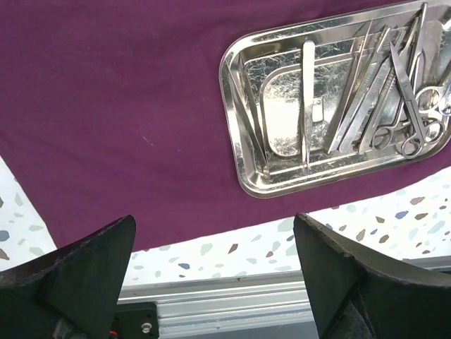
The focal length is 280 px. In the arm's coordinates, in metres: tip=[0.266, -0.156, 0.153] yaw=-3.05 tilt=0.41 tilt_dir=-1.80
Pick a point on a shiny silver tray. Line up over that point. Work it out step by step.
Shiny silver tray: pixel (261, 66)
Where the gripper would land: (200, 135)
Gap right in the image ≈ 0.057 m
Gap up in the image ≈ 0.064 m
Image right, in the arm's axes = (cos(yaw), sin(yaw)) = (cos(-3.05), sin(-3.05)) = (-0.996, -0.091)
Image up, in the arm's axes = (-sin(yaw), cos(yaw)) = (0.091, -0.996)
Move = gap right × image right + gap up × image up = 0.057 × (-0.996, -0.091) + 0.064 × (0.091, -0.996) = (-0.051, -0.069) m
New position = tip + move = (0.266, -0.156) + (-0.051, -0.069) = (0.215, -0.225) m
Length of the move = √((-0.051)² + (-0.069)²) = 0.086 m
Lined up already (within 0.02 m)? 0.086 ≥ 0.02, so no
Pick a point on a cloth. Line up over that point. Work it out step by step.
Cloth: pixel (113, 128)
Where the gripper would land: (200, 135)
Gap right in the image ≈ -0.081 m
Gap up in the image ≈ 0.009 m
Image right, in the arm's axes = (cos(yaw), sin(yaw)) = (cos(-3.05), sin(-3.05)) = (-0.996, -0.091)
Image up, in the arm's axes = (-sin(yaw), cos(yaw)) = (0.091, -0.996)
Move = gap right × image right + gap up × image up = -0.081 × (-0.996, -0.091) + 0.009 × (0.091, -0.996) = (0.081, -0.002) m
New position = tip + move = (0.266, -0.156) + (0.081, -0.002) = (0.347, -0.158) m
Length of the move = √(0.081² + (-0.002)²) = 0.081 m
Lined up already (within 0.02 m)? 0.081 ≥ 0.02, so no
